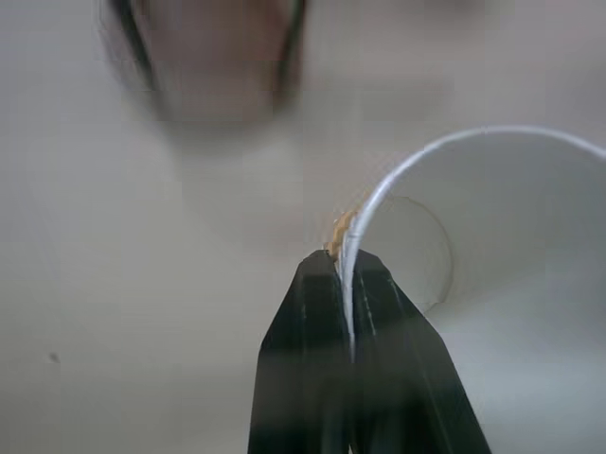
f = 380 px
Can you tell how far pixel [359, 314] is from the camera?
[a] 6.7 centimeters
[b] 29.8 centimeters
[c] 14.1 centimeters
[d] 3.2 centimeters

[a] 6.7 centimeters

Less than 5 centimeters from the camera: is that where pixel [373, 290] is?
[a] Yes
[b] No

[b] No

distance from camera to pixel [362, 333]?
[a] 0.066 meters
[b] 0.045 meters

[a] 0.066 meters

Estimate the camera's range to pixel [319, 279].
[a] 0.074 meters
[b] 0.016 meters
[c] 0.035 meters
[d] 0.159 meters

[a] 0.074 meters

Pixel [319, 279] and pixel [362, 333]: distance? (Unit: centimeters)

1.3 centimeters

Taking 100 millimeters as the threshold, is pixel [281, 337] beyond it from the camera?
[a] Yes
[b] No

[b] No

